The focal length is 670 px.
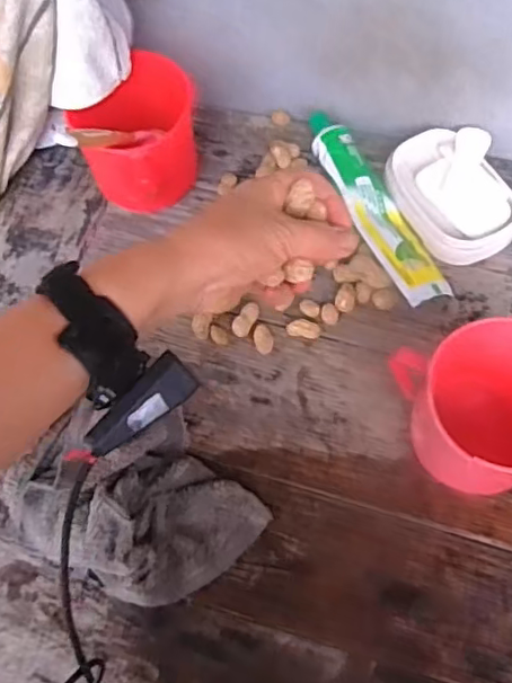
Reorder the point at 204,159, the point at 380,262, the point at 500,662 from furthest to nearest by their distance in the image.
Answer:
the point at 204,159 → the point at 380,262 → the point at 500,662

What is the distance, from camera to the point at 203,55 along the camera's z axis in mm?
606

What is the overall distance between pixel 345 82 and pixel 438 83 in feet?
0.251

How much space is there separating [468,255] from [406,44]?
0.172 metres

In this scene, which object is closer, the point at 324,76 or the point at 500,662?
the point at 500,662

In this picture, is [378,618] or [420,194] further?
[420,194]

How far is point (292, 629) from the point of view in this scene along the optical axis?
0.453m

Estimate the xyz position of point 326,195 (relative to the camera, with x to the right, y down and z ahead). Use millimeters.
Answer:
(47, -98, 452)

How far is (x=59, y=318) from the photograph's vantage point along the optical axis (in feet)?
1.127

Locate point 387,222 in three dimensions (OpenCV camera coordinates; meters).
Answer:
(0.108, -0.098, 0.556)

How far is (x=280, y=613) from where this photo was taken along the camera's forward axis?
45.7 cm

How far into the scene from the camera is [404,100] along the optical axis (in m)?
0.567

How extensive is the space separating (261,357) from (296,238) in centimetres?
13.8

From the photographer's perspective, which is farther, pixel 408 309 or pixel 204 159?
pixel 204 159

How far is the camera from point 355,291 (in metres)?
0.536

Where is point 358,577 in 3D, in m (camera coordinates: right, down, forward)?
(0.069, 0.160, 0.462)

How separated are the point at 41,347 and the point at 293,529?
233 mm

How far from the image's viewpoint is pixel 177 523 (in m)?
0.466

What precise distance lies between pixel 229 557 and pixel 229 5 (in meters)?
0.434

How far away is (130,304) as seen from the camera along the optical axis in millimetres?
356

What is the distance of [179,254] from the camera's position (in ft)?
1.217

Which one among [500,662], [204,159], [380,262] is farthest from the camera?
[204,159]

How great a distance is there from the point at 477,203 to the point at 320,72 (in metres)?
0.173
